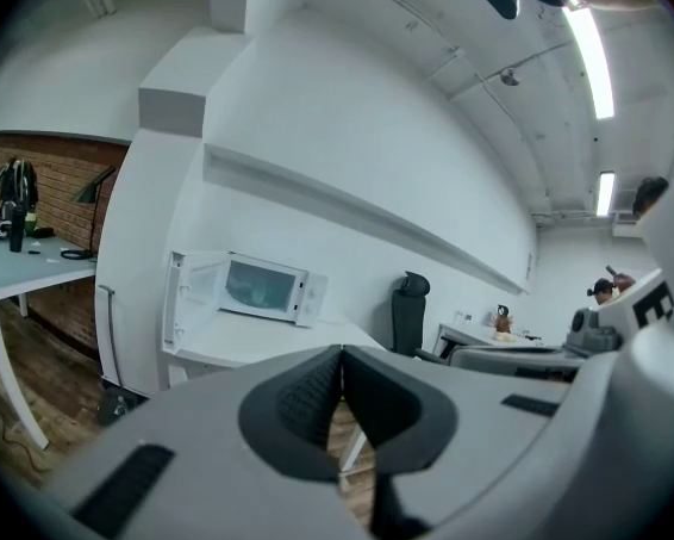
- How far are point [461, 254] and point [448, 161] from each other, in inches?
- roughly 34.1 inches
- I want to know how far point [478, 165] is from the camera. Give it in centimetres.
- roughly 141.9 centimetres
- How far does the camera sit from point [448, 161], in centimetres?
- roughly 122.5 centimetres
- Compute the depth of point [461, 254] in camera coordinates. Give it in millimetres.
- roughly 1495 millimetres
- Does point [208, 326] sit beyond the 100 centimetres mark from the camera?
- nope
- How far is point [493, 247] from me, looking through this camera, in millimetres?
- roughly 1640 millimetres
